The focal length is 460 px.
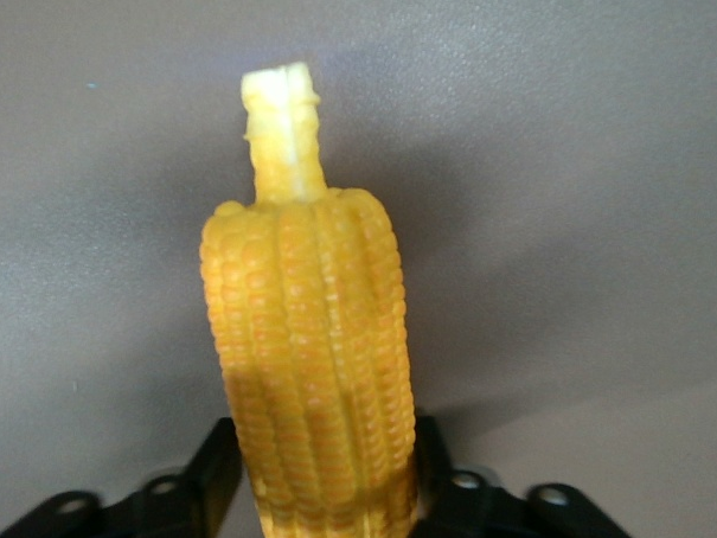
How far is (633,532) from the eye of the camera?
6.68 inches

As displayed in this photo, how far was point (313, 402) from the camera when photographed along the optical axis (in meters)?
0.110

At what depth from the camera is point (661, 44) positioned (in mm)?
123

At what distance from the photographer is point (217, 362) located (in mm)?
155

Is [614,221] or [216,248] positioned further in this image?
[614,221]

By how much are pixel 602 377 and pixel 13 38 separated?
206 mm

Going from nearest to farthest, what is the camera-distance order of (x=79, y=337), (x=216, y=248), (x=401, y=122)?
(x=216, y=248), (x=401, y=122), (x=79, y=337)

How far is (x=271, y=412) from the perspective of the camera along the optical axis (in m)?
0.113

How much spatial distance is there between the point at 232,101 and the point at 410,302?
0.264ft

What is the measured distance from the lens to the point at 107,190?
13.9cm

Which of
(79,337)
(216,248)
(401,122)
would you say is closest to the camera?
(216,248)

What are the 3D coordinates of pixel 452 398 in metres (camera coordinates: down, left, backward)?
(0.044, -0.032, -0.156)

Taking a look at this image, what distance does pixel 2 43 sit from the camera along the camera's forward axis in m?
0.128

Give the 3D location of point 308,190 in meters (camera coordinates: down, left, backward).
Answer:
(-0.020, 0.013, -0.116)

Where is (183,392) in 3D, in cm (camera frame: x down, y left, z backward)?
(4.3, 6.1, -15.9)

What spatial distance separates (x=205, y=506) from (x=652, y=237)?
5.88 inches

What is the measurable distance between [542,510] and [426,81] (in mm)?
111

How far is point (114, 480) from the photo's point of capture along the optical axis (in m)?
0.171

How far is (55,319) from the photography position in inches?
6.01

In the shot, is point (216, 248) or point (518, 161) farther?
point (518, 161)

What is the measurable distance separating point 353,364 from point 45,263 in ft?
0.360

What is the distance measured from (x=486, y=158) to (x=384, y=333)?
6.0cm
